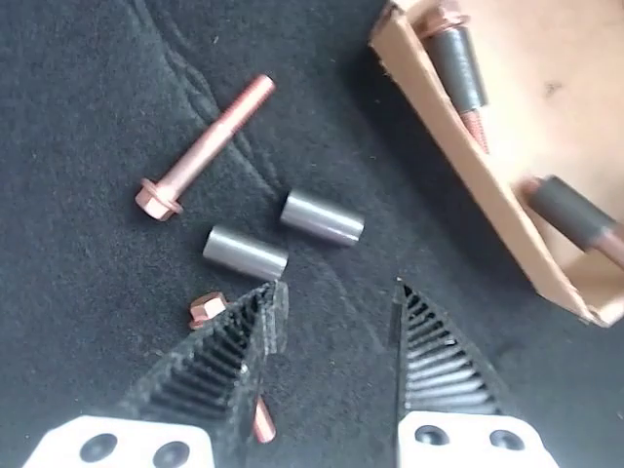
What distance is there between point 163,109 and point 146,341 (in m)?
0.099

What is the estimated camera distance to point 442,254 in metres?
0.201

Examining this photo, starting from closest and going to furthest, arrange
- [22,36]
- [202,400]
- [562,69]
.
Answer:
[202,400], [22,36], [562,69]

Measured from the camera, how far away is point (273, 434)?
201 millimetres

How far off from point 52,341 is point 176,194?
0.085 metres

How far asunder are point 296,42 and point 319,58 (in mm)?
11

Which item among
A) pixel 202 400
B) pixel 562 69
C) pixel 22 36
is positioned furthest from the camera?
pixel 562 69

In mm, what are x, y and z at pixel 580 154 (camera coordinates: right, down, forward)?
(117, -36, 200)

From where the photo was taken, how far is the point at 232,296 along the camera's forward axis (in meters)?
0.193

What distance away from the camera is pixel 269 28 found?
0.596ft

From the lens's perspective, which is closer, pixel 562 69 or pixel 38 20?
pixel 38 20

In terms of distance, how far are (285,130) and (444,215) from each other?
0.264 feet

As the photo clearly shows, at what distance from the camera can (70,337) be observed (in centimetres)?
18.8

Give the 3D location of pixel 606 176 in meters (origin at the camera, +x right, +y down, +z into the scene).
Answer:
(0.130, -0.026, 0.203)

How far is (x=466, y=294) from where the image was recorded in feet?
0.671

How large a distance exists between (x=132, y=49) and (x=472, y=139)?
0.455 ft

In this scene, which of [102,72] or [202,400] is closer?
[202,400]

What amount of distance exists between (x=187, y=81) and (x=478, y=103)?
0.118 m

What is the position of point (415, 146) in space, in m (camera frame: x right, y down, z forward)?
(0.041, -0.039, 0.194)

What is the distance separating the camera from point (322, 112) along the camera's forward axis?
18.8cm

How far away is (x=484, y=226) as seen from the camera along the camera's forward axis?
0.202 metres

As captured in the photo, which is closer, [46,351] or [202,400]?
[202,400]

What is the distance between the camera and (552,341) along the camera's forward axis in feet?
0.695
